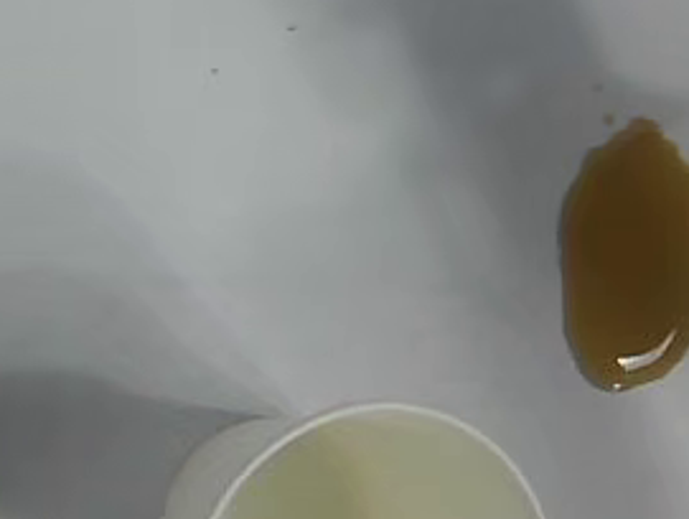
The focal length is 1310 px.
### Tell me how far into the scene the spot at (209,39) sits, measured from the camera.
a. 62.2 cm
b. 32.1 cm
b.

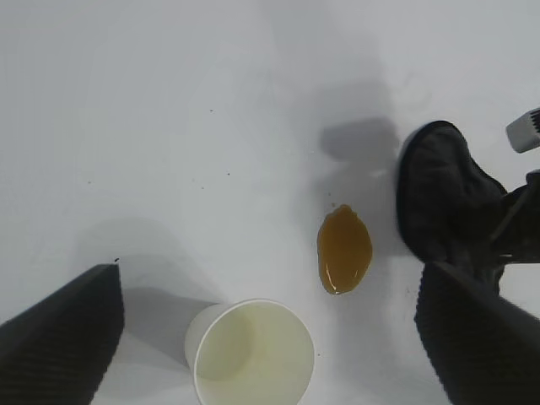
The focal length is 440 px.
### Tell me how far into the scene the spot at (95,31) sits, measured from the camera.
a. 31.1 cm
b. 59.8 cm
a.

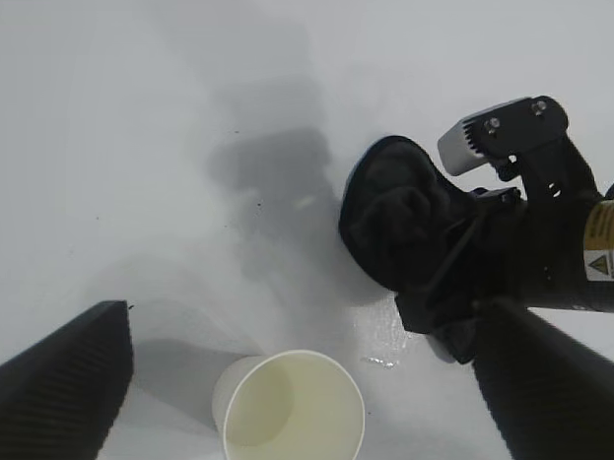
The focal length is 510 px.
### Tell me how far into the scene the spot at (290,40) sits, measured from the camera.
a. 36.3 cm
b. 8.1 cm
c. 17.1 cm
a.

